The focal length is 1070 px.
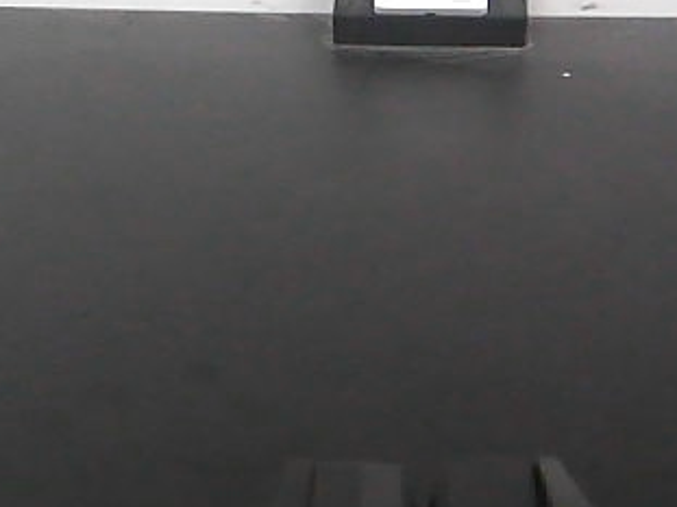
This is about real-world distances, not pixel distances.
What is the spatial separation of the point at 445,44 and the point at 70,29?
11.77 inches

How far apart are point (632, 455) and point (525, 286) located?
126 millimetres

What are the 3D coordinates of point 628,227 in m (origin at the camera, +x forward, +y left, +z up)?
(0.535, -0.147, 0.013)

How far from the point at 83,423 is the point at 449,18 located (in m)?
0.50

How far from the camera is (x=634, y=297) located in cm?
47.4

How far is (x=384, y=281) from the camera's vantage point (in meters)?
0.49

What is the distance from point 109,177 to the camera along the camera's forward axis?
61.4 cm

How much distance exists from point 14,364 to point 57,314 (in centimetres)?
4.0

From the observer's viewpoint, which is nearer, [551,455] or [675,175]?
[551,455]

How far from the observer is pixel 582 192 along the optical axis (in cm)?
57.3

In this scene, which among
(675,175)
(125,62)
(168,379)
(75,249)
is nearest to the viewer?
(168,379)

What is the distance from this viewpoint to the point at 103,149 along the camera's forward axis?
2.132 ft

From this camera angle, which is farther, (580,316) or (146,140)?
(146,140)

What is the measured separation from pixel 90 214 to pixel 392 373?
0.715 ft

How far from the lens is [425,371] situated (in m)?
0.43

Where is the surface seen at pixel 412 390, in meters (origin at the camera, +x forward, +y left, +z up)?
(0.418, -0.029, -0.054)

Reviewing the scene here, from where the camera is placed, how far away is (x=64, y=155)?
0.64 m

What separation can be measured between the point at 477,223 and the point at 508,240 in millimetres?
24

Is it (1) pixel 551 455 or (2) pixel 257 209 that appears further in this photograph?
(2) pixel 257 209

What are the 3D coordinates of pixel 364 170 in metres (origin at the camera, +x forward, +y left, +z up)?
(0.610, -0.016, 0.047)

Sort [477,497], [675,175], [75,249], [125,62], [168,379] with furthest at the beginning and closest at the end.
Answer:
[125,62] > [675,175] > [75,249] > [168,379] > [477,497]

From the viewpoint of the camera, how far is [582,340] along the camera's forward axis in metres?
0.44

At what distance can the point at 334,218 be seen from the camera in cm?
55.7
